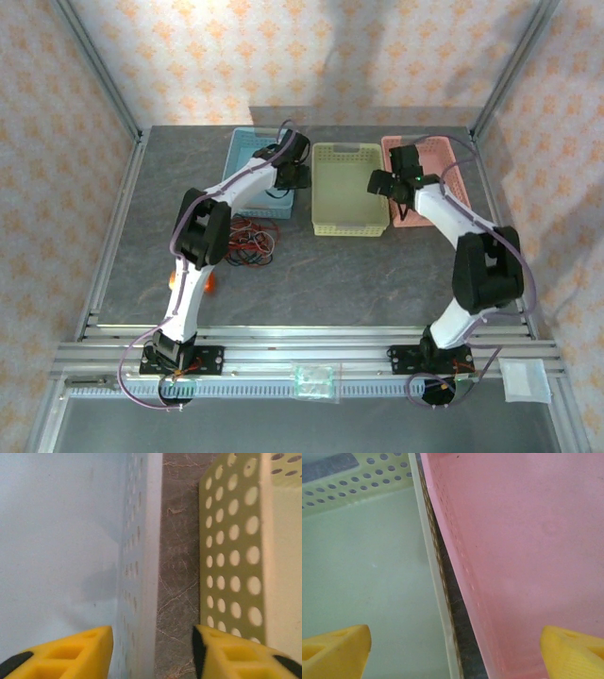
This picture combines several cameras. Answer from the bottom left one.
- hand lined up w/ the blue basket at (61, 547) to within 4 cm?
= No
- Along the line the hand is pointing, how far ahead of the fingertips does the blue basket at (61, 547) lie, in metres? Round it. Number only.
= 0.06
